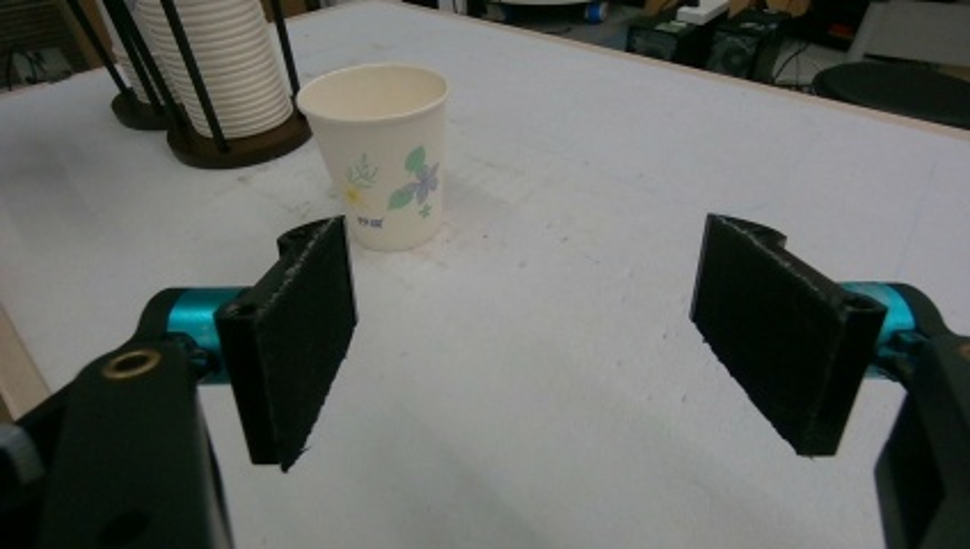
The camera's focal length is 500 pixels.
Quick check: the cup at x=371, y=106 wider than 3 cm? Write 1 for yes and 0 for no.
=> 1
